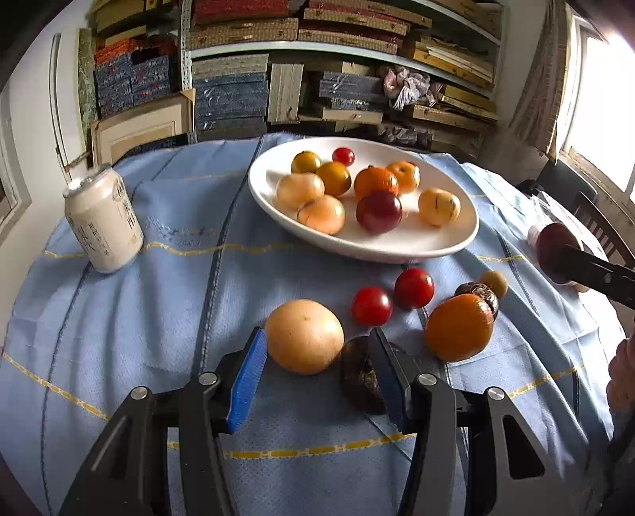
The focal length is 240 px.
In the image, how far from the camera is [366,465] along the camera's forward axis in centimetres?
10.1

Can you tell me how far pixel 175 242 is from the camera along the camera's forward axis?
0.202 m

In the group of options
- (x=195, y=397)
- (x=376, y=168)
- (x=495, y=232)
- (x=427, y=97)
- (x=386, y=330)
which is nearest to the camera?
(x=195, y=397)

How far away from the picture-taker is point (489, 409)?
2.17 inches

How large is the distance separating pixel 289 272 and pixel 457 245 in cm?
14.1

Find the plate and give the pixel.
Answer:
(456, 238)

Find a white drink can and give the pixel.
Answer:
(104, 224)

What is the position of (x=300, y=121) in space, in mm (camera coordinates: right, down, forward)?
(-102, -815, 1160)

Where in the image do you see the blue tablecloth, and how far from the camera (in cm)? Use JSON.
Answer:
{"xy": [159, 316], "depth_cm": 15.0}

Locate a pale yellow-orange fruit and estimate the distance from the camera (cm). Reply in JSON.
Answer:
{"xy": [303, 337], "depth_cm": 12.3}

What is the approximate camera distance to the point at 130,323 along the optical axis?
14.2cm

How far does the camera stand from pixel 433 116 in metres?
1.074

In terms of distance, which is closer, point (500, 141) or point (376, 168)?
point (376, 168)

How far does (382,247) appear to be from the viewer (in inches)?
8.20

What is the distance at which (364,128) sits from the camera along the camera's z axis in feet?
4.070

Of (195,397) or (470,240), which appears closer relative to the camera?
(195,397)

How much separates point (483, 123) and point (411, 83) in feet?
1.982

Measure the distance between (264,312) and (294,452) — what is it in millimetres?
95

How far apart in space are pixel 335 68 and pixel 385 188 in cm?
124.3

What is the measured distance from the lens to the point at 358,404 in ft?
0.398

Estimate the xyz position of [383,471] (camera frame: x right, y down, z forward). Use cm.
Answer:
(3.6, 11.2, 9.8)
